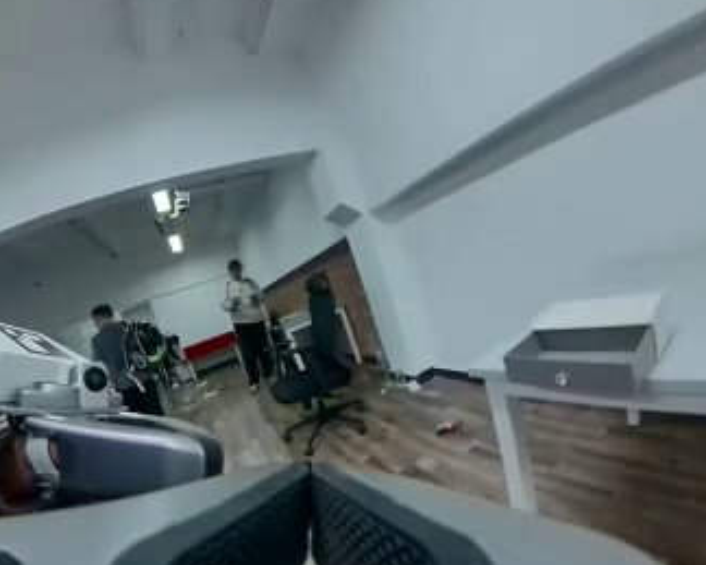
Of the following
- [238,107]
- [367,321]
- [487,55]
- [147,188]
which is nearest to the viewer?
[487,55]

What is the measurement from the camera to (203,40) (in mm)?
2040

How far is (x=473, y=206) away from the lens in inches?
69.69

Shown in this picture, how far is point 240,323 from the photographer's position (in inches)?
149.28

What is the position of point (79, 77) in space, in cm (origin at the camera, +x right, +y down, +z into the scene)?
(-183.5, -145.7, 161.5)

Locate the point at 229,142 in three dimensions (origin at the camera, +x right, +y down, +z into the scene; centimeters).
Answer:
(-81.8, -95.9, 204.9)

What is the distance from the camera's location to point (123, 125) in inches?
68.81

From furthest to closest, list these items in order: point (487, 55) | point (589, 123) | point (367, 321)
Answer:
point (367, 321), point (487, 55), point (589, 123)

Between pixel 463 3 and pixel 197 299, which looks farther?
pixel 197 299

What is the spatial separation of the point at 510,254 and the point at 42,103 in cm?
306.5

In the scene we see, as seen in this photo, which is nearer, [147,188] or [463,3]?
[463,3]

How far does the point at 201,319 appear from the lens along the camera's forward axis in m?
4.930

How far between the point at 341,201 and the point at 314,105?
823mm

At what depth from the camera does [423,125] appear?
1692 mm

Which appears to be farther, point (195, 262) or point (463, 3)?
point (195, 262)

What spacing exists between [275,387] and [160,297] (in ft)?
12.213

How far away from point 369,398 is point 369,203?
1.458m

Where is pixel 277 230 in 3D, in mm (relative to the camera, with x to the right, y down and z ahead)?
(-1005, -714, 4332)

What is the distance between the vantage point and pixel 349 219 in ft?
8.311

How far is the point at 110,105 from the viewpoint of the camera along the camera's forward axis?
171.2 centimetres

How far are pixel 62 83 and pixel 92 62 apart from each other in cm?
26.8

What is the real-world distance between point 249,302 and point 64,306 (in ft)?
11.197

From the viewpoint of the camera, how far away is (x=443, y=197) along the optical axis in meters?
1.940
